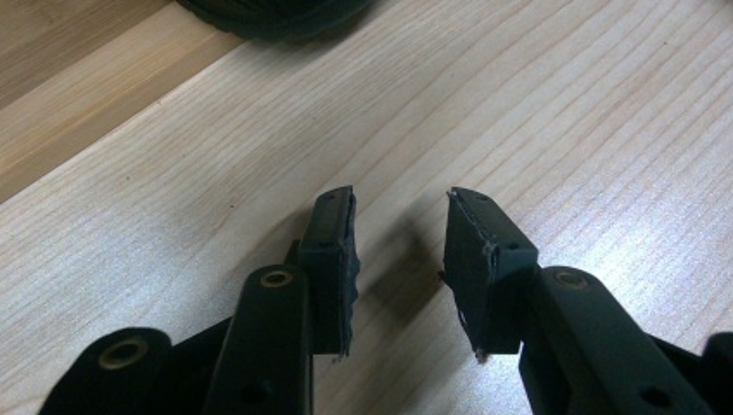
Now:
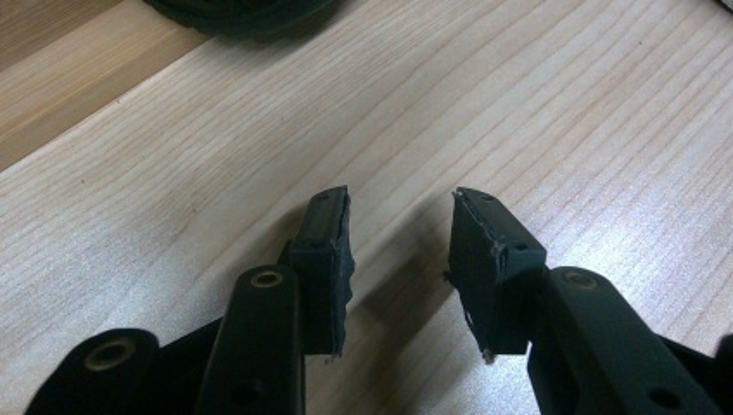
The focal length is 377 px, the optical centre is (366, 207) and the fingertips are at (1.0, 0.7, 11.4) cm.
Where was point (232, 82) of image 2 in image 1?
[266, 83]
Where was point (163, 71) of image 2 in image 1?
[201, 73]
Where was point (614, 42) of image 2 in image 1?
[639, 42]
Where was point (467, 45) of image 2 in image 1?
[493, 47]
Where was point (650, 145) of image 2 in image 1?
[674, 144]
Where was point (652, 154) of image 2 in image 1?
[676, 153]
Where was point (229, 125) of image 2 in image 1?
[263, 125]
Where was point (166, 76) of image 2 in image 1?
[205, 78]
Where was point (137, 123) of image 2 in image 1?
[177, 123]
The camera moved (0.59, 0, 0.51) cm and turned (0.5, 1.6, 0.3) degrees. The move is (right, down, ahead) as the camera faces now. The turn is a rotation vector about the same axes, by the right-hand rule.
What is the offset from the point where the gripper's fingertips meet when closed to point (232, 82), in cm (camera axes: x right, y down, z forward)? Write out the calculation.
Same point in image 1: (266, 83)
Lens distortion: small
Corrected for the turn = (266, 83) rotated by (-0.5, -1.6, -0.3) degrees = (254, 86)
Disparity in x = 254 - 232 = 22 px
Pixels from centre = 254 - 366 = -112 px
Depth = (focal length · move right - pixels from centre · move ahead) / disparity = (377 · 0.59 - (-112) · 0.51) / 22 = (222.43 - (-57.12)) / 22 = 279.55 / 22 = 12.7 cm
Right of the camera = (x - centre x) · depth / focal length = (232 - 366) · 12.7 / 377 = -4.5 cm
Down from the camera = (y - centre y) · depth / focal length = (82 - 207) · 12.7 / 377 = -4.2 cm
From the fingertips = (right, down, depth) - fingertips = (-4.5, -4.2, 12.7) - (1.0, 0.7, 11.4) = (-5.5, -4.9, 1.3) cm
Would the fingertips close on that exact spot? no
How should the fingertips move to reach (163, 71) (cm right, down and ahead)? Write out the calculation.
Same point in image 1: (201, 73)
Lens distortion: small
Corrected for the turn = (201, 73) rotated by (-0.5, -1.6, -0.3) degrees = (188, 76)
Disparity in x = 188 - 163 = 25 px
Pixels from centre = 188 - 366 = -178 px
Depth = (focal length · move right - pixels from centre · move ahead) / disparity = (377 · 0.59 - (-178) · 0.51) / 25 = (222.43 - (-90.78)) / 25 = 313.21 / 25 = 12.5 cm
Right of the camera = (x - centre x) · depth / focal length = (163 - 366) · 12.5 / 377 = -6.7 cm
Down from the camera = (y - centre y) · depth / focal length = (71 - 207) · 12.5 / 377 = -4.5 cm
From the fingertips = (right, down, depth) - fingertips = (-6.7, -4.5, 12.5) - (1.0, 0.7, 11.4) = (-7.7, -5.2, 1.1) cm
Would the fingertips close on that exact spot? no
